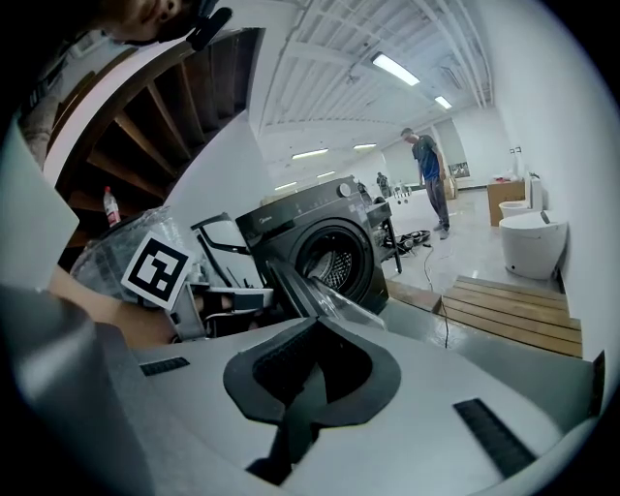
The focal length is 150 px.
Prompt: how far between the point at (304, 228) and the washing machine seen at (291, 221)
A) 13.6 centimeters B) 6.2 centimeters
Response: B)

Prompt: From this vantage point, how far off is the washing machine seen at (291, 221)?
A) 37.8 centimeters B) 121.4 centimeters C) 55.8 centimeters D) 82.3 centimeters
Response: C)

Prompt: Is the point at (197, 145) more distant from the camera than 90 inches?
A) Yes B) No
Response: B)

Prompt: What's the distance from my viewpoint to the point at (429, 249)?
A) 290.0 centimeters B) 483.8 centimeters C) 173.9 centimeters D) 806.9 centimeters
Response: C)

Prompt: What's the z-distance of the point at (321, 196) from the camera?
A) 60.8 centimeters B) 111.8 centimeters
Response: A)

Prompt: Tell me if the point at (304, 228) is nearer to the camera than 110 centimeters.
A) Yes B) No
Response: A)

